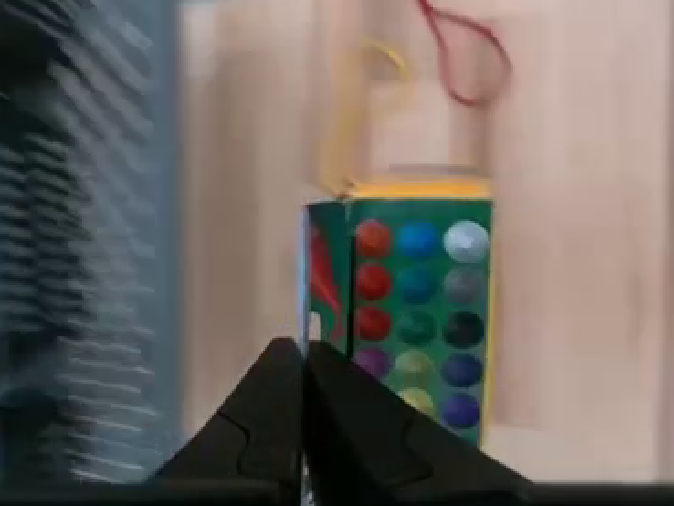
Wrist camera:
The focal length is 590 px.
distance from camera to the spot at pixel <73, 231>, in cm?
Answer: 23.1 cm from the camera.
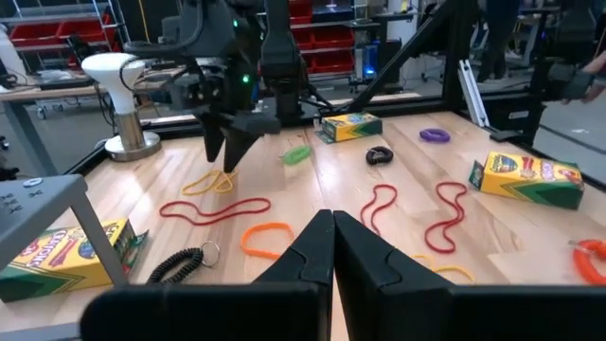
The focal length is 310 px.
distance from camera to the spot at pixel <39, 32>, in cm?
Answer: 348.9 cm from the camera.
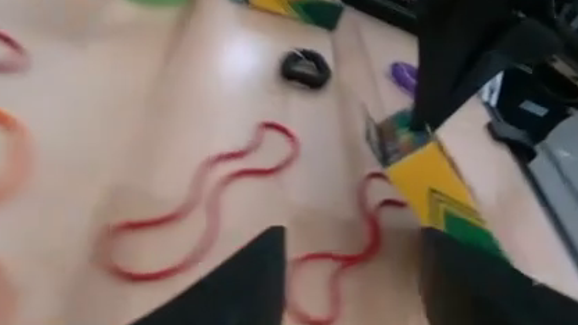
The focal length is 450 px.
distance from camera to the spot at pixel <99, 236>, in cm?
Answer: 19.7 cm from the camera.
